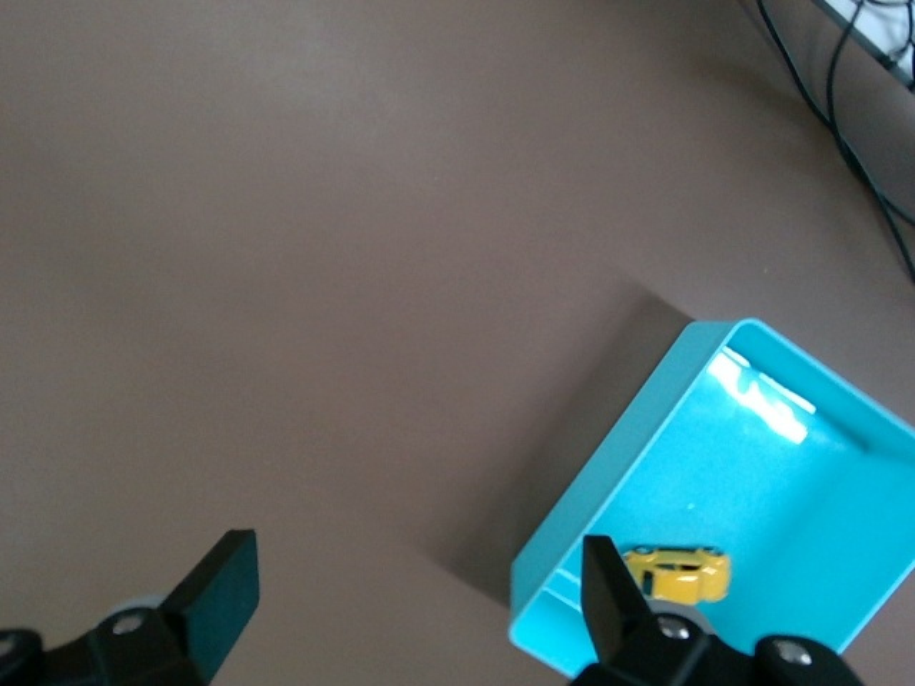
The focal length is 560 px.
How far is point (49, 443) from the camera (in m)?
0.523
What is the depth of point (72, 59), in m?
0.477
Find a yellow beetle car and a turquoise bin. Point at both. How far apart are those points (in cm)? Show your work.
Yellow beetle car: at (678, 575), depth ≈ 51.1 cm
Turquoise bin: at (745, 450), depth ≈ 52.9 cm
Offset across the image ≈ 13.3 cm
Depth offset = 52.9 − 51.1 = 1.8 cm
Total distance = √(offset across the image² + depth offset²) = √(13.3² + 1.8²) = 13.4 cm
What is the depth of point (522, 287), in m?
0.507
